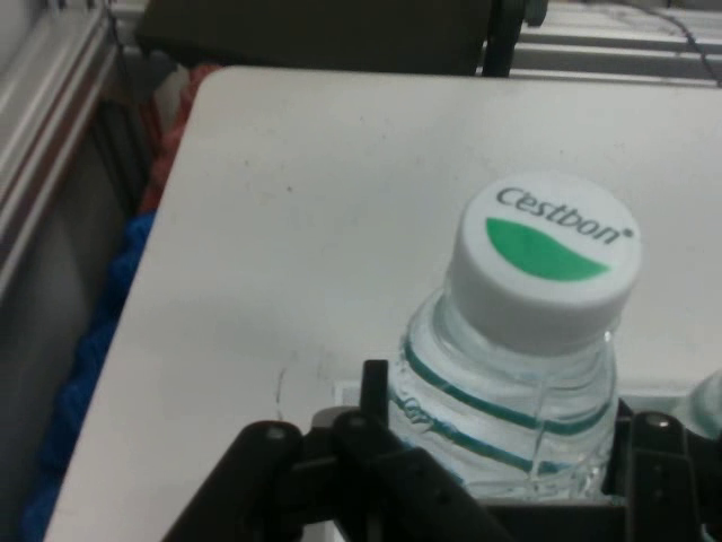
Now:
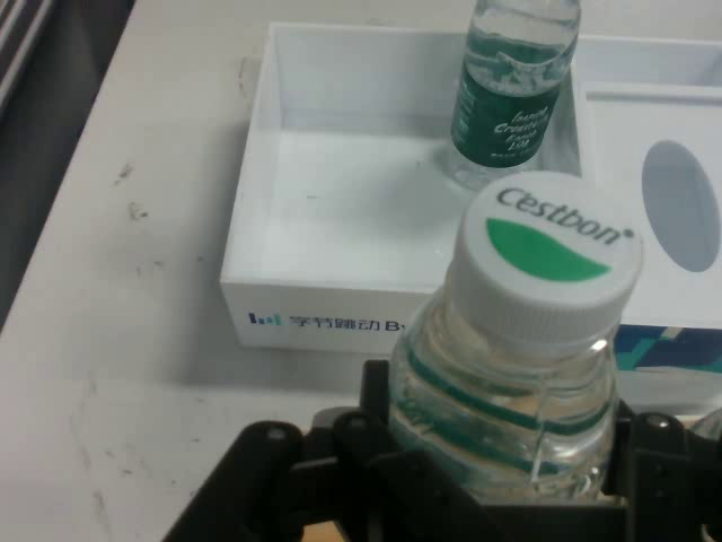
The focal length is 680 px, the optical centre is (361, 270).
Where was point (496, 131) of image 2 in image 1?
out of view
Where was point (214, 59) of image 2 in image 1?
[249, 381]
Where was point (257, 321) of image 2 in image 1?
out of view
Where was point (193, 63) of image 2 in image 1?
[220, 390]
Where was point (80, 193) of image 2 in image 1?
out of view
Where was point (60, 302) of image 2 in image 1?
out of view
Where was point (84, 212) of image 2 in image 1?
out of view
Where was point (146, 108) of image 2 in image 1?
[154, 473]
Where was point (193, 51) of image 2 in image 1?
[219, 369]
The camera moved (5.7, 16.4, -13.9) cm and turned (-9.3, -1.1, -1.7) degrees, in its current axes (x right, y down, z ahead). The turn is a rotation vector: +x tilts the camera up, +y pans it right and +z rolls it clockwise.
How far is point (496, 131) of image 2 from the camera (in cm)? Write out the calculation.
In image 1: out of view, so can't triangulate
Depth ~ 41.3 cm
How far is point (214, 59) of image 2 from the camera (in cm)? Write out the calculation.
In image 1: (249, 381)
Lens distortion: small
Without the rotation = (249, 381) rotated by (9.3, 1.1, 1.7) degrees = (262, 266)
Shift in y = 266 - 59 = 207 px
Pixels from centre = 266 - 270 = -4 px
Depth = (focal length * move down - pixels from centre * move ahead) / shift = (680 * 16.4 - (-4) * (-13.9)) / 207 = (11152 - 55.6) / 207 = 11096.4 / 207 = 53.6 cm
